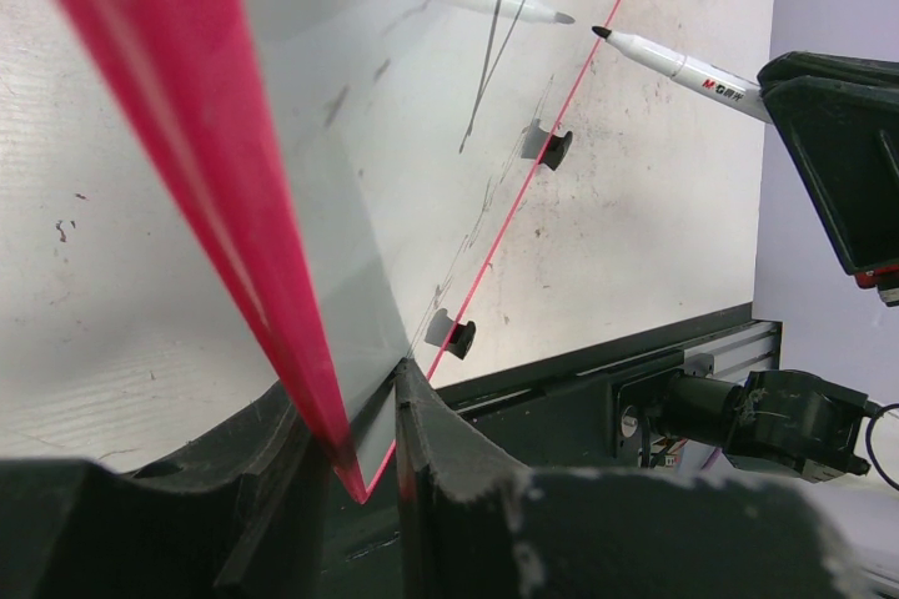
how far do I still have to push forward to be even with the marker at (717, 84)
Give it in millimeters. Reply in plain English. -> In the gripper's forward direction, the gap from the tips to the marker at (717, 84) measures 112 millimeters.
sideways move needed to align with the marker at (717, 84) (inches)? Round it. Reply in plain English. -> The lateral move that lines the hand up with the marker at (717, 84) is 5 inches right.
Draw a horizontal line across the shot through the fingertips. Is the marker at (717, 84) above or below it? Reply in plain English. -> The marker at (717, 84) appears above the fingertips in the shot.
